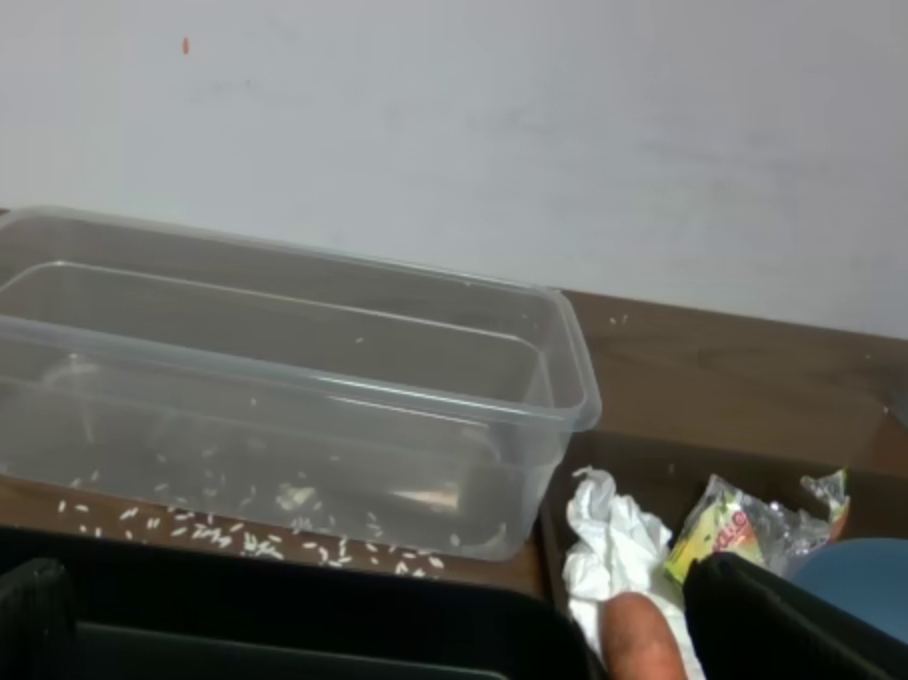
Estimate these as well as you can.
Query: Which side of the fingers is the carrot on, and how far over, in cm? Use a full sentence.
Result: With respect to the gripper tips, the lateral displacement of the carrot is 10.2 cm to the right.
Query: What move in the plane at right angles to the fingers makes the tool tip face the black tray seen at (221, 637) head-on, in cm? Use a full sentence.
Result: For the TCP to aim directly at the black tray seen at (221, 637), the required in-plane correction is 6.5 cm to the left and 14.2 cm down.
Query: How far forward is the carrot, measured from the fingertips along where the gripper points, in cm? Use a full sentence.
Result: In the pointing direction, the distance still to close between the jaws and the carrot is 11.0 cm.
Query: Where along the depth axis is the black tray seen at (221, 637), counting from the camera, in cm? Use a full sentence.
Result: The camera's distance to the black tray seen at (221, 637) comes out to 26.0 cm.
